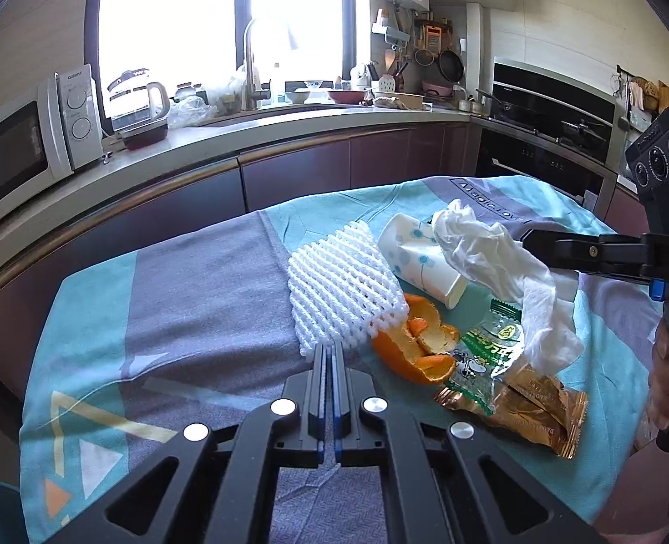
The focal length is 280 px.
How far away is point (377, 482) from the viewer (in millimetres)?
116

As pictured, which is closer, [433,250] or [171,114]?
[433,250]

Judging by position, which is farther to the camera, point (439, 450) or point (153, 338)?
point (153, 338)

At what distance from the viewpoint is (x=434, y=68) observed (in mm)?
1540

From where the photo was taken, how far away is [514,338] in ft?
0.49

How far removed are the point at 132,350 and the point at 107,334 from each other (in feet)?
0.14

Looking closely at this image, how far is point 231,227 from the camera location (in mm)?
314

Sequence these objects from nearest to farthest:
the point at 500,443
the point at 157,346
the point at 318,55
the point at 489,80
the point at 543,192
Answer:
the point at 500,443, the point at 157,346, the point at 543,192, the point at 318,55, the point at 489,80

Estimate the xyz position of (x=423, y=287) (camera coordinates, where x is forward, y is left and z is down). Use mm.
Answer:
(209, -69, 11)

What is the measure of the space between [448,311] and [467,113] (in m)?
1.74

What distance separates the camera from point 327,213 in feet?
1.13

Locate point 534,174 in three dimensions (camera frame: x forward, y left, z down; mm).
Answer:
(1172, -1089, -538)

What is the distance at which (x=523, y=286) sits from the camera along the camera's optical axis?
0.11 metres

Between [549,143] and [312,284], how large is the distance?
1565 millimetres

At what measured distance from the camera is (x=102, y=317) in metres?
0.20

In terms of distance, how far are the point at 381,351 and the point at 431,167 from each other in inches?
47.28

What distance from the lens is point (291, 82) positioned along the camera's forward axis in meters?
1.11

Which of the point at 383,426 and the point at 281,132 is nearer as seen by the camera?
the point at 383,426

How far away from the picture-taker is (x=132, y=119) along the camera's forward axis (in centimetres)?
59.3

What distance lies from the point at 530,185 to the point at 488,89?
5.178 ft

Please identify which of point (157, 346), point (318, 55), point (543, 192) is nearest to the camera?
point (157, 346)

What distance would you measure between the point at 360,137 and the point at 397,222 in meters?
0.62

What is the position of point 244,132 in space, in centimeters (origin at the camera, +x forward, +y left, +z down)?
(49.4, 17.8, -28.1)
